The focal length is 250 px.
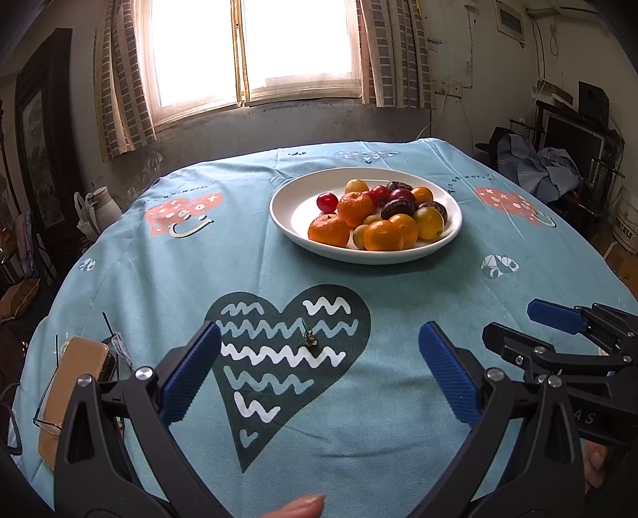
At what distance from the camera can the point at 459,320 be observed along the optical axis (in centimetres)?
18.6

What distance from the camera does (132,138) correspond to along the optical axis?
2.635 ft

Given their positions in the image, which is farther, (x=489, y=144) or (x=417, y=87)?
(x=489, y=144)

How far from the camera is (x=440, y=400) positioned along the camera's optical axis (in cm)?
13.3

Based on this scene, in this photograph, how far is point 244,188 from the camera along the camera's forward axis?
1.382ft

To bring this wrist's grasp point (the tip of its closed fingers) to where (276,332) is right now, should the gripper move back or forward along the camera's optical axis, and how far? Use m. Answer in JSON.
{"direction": "forward", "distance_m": 0.064}

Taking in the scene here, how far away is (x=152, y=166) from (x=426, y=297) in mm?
1269

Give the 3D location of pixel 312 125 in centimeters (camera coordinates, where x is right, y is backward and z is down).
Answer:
(-2.8, -102.7, -59.2)

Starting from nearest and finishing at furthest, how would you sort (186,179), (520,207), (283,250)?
(283,250) → (520,207) → (186,179)

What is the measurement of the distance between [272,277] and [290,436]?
0.518 feet

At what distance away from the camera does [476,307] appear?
0.19 m

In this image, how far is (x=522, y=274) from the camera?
0.21 metres

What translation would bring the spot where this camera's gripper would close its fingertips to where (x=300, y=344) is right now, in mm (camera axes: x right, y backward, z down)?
(-14, -54, 37)

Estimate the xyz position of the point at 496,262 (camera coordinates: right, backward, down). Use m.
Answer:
(0.207, -0.231, 0.011)

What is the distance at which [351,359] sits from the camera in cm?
17.1

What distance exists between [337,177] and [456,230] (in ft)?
0.75

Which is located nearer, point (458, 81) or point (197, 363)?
point (197, 363)

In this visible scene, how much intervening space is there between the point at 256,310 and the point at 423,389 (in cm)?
15.6

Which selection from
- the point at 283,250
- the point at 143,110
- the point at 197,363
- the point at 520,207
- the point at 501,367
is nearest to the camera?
the point at 197,363

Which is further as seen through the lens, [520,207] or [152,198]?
[152,198]

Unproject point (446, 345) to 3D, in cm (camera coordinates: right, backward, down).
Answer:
(5.2, -8.5, 3.8)

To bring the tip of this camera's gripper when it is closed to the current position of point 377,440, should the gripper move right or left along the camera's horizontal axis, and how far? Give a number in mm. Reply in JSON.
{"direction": "right", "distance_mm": 37}

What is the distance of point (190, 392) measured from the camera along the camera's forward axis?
73 millimetres

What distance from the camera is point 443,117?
1009 mm

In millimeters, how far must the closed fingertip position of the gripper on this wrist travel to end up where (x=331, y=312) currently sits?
81

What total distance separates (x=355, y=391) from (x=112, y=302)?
0.943 feet

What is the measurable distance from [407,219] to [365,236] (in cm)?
5.8
